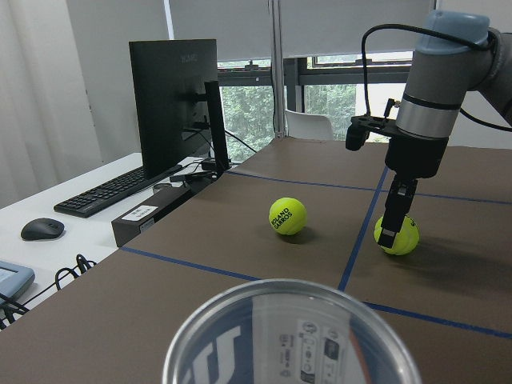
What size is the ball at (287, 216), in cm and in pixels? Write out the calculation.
Real size ≈ 6.7 cm
Edges: (269, 216), (306, 216)
Size in the image = 306 - 269 = 37 px
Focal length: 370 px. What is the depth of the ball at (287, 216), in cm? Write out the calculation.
Distance = focal length × real size / size in the image = 370 × 6.7 / 37 = 67.0 cm
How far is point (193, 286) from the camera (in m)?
0.562
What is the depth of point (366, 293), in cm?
52.2
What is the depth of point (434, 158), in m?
0.478
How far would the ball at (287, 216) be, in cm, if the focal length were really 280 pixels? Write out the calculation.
Distance = focal length × real size / size in the image = 280 × 6.7 / 37 = 50.7 cm
